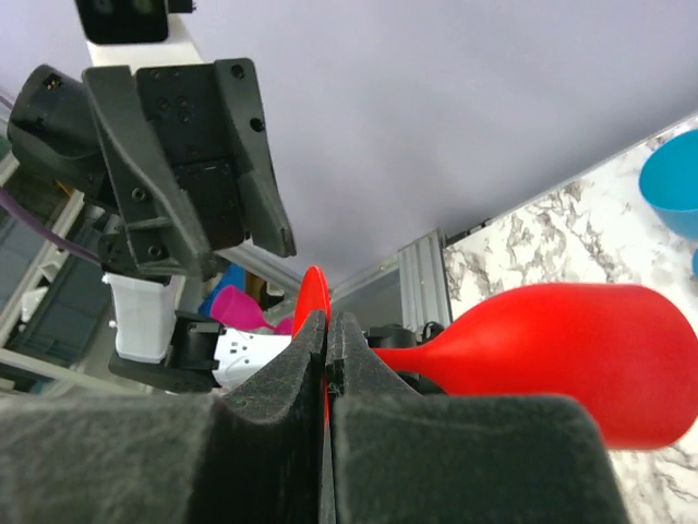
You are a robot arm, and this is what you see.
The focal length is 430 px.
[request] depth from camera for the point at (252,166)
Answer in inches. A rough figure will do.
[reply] 8 inches
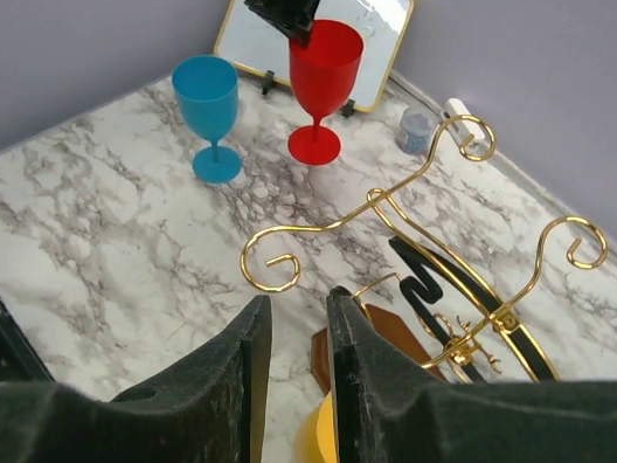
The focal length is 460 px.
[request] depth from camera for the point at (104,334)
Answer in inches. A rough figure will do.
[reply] 22 inches
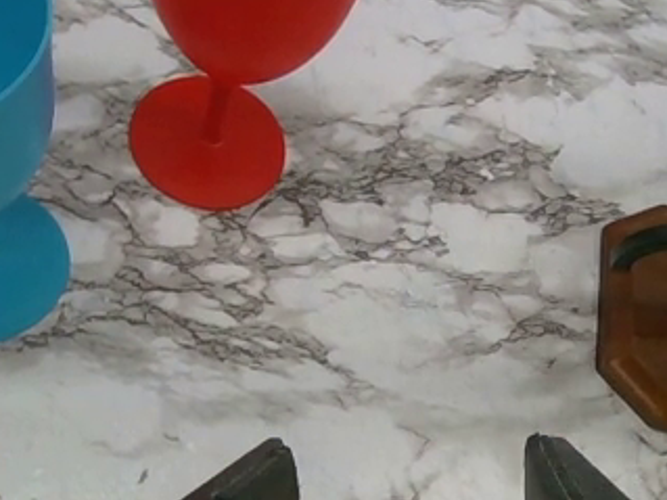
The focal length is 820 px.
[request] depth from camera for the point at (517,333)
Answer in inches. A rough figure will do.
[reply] 16 inches
